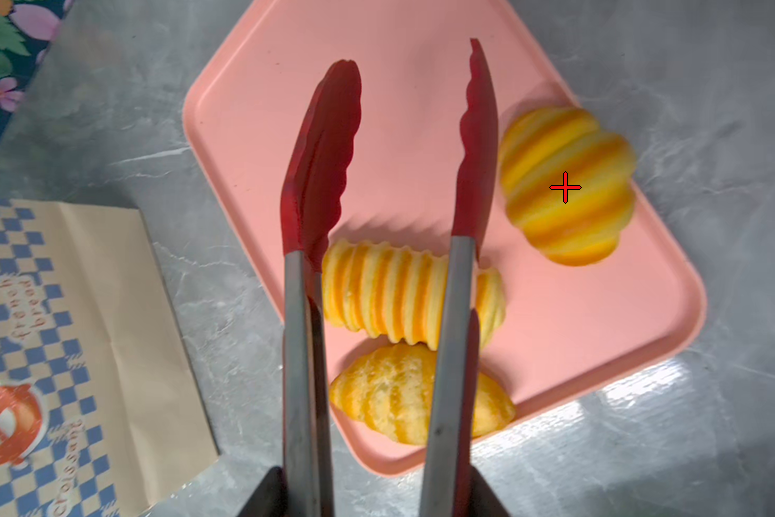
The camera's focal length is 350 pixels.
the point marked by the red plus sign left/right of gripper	right
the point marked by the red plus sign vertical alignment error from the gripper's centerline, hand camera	4.6 cm up
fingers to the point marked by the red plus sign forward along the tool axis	12.3 cm
